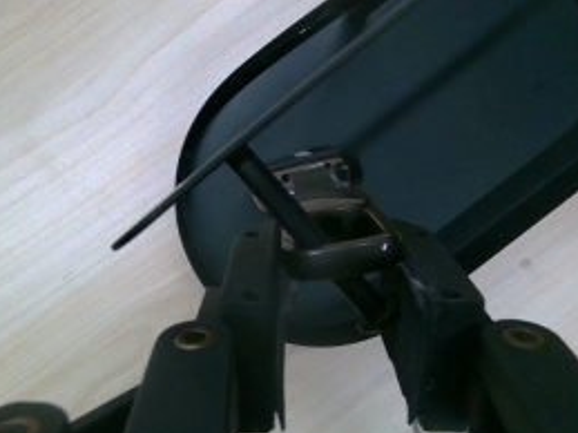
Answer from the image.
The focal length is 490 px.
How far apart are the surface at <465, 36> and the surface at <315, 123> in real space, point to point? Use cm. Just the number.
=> 9.4
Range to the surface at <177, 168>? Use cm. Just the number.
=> 24.8
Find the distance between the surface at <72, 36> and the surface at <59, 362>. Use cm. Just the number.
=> 17.1
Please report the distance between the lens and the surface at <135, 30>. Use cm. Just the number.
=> 24.7
